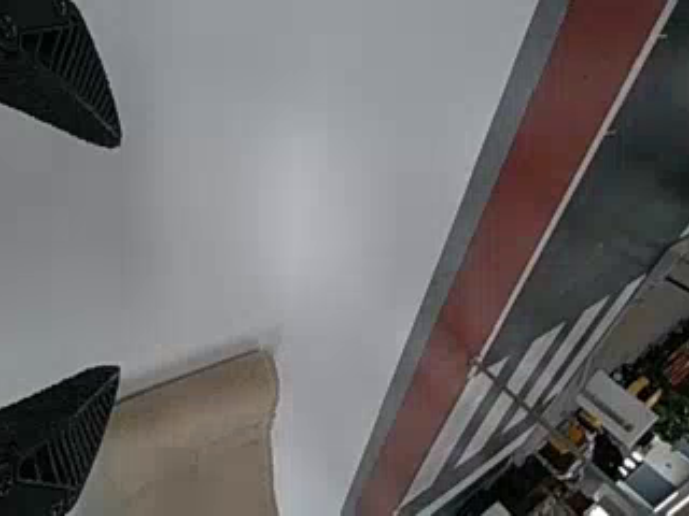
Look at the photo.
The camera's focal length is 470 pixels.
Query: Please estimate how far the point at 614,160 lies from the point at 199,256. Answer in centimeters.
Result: 325.2
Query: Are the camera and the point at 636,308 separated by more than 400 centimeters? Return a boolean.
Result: true
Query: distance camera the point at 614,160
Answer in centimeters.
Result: 301.1
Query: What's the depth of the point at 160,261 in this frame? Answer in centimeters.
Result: 32.6
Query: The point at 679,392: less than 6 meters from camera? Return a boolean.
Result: false
